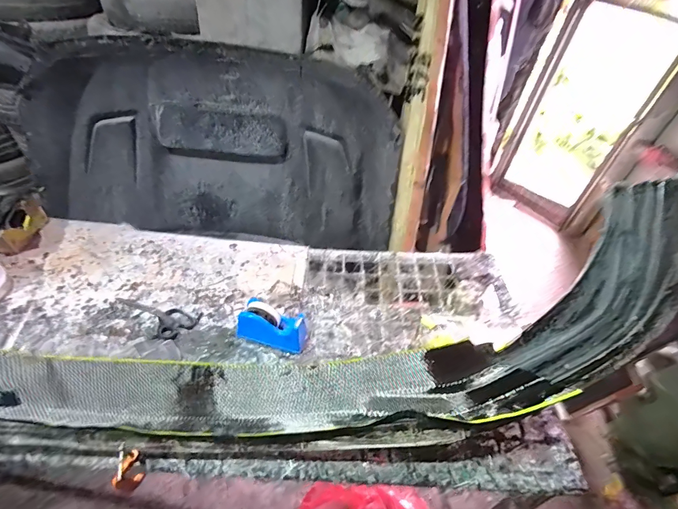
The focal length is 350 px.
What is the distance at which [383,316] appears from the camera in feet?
3.100

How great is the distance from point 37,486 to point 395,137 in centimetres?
159.3

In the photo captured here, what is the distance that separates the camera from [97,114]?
168.8cm

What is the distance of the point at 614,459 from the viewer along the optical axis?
1482mm

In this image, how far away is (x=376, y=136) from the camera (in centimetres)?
161.9

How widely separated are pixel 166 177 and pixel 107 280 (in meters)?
0.978

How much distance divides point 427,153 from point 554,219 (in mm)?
1552

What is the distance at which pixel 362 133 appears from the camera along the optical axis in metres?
1.620

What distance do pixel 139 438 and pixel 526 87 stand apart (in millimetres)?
2738

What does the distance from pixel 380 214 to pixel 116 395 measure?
133.8cm

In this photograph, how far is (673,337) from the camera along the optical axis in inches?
46.22

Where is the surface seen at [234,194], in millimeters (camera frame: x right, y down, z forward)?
(-542, -314, 1845)

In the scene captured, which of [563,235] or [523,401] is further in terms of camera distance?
[563,235]

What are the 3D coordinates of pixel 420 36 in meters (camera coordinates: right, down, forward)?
(0.317, -0.853, 1.388)

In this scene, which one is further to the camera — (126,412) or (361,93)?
(361,93)

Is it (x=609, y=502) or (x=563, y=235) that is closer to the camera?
(x=609, y=502)

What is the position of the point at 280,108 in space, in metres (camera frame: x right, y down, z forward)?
(-0.261, -0.652, 1.582)

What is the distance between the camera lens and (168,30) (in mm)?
1648

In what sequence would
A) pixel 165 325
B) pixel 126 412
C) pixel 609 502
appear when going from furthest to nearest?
pixel 609 502 → pixel 165 325 → pixel 126 412

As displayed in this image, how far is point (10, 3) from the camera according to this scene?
5.877ft

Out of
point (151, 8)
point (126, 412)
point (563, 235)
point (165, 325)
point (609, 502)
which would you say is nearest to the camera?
point (126, 412)

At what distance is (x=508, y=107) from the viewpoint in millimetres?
2424

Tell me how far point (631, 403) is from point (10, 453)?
2093mm
